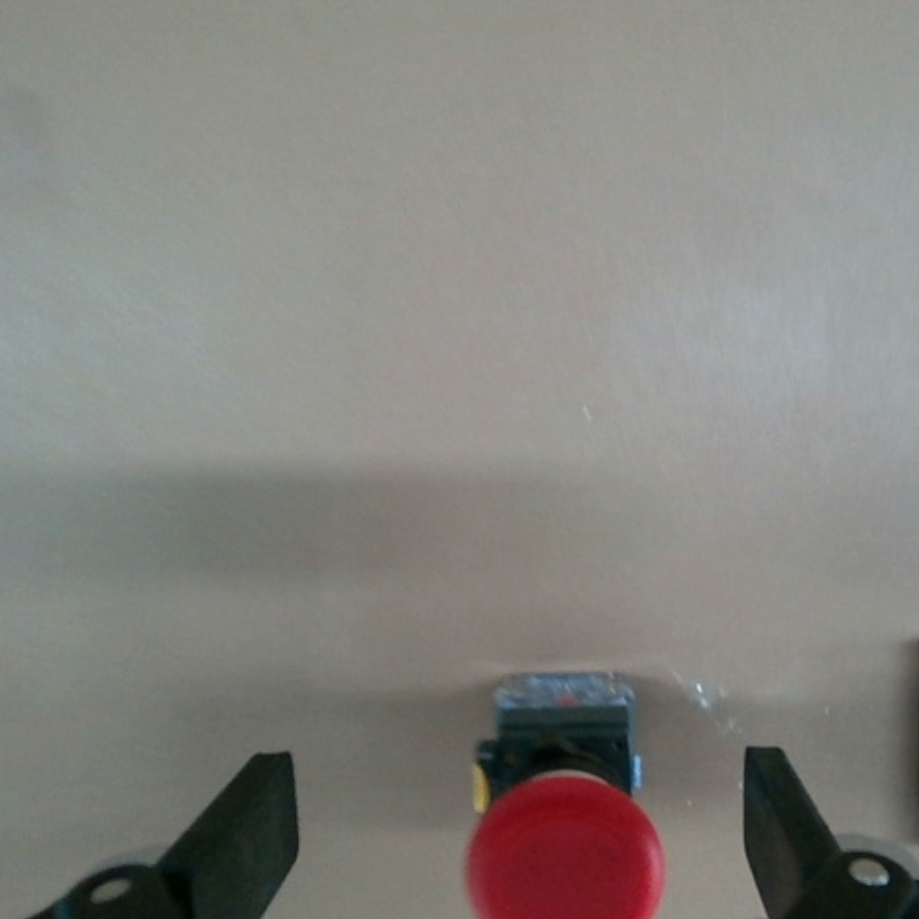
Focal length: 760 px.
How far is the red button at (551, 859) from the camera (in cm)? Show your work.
Actual span ≈ 3.6 cm
Edge pixels: (468, 859), (662, 859)
Span in pixels = 662 − 468 = 194 px
Depth = focal length × actual span ÷ span in pixels = 760 × 3.6 ÷ 194 = 14.1 cm
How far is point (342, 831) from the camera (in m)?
0.217
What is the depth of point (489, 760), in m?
0.181
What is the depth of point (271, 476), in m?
0.208
